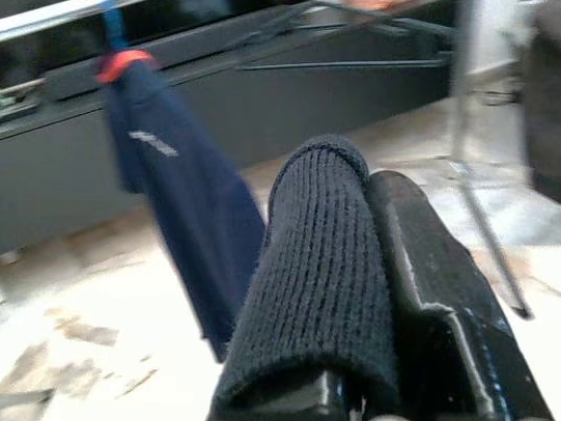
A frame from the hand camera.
> the depth at the spot at pixel (125, 336)?
1175 mm
> Can you estimate how far the spot at pixel (329, 204) is from the spot at pixel (100, 397)?
1155 mm
> Report the depth value at the spot at pixel (459, 246).
72 mm
> Checking: how far is the spot at pixel (329, 204) from my camera right now?
68 mm
